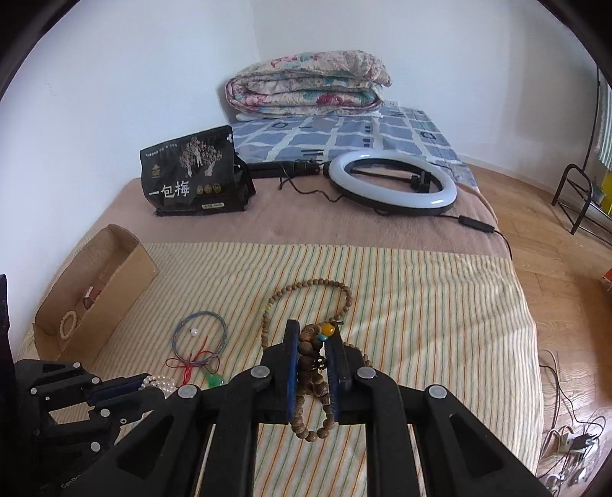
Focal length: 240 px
From the camera, how far is the point at 485,218, in inches? Number only.
Answer: 13.4
Need depth of the point at 439,241 from the camera. I need it in inches. Number only.
Answer: 12.0
Relative to the camera, is the point at 443,294 nearer than the point at 467,182? Yes or no?
Answer: yes
Depth of the point at 303,310 from the viewer, in inches? Number only.
Answer: 9.8
Could you estimate how far the point at 126,361 is from the camera, in inches? Number only.
Answer: 8.4
How far is the point at 303,310 to the point at 467,182, in inches? Number only.
Answer: 19.7
Measure how far the point at 439,241 and the point at 443,294 are from each other. I need it in inches. Number only.
Answer: 3.9
the depth at the point at 384,224, in inches? Number only.
Answer: 13.3
